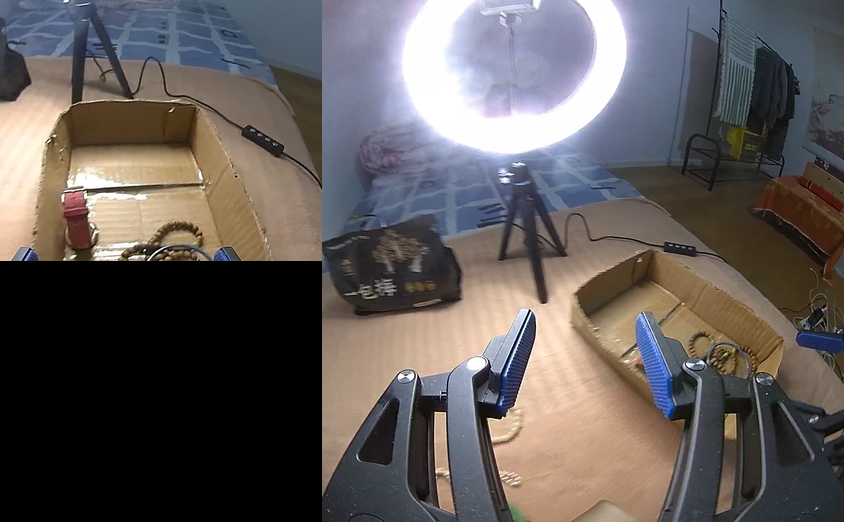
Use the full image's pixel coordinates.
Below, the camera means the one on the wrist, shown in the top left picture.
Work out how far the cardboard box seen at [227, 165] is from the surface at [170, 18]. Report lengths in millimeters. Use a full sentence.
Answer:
The surface at [170, 18] lies at a distance from the cardboard box seen at [227, 165] of about 877mm.
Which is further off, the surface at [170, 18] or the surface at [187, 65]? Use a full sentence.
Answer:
As for the surface at [170, 18] and the surface at [187, 65], the farther away is the surface at [170, 18].
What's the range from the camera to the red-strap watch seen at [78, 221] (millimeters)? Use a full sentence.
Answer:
Seen from the camera, the red-strap watch seen at [78, 221] lies at a depth of 205mm.
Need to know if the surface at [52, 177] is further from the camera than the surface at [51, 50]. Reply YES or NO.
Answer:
NO
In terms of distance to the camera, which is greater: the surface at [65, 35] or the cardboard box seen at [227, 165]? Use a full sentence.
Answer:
Of the surface at [65, 35] and the cardboard box seen at [227, 165], the one with the larger depth is the surface at [65, 35].
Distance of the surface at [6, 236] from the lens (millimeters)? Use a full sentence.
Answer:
The camera is separated from the surface at [6, 236] by 234mm.
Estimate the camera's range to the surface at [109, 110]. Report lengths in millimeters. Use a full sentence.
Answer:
Measured from the camera, the surface at [109, 110] is 334mm away.
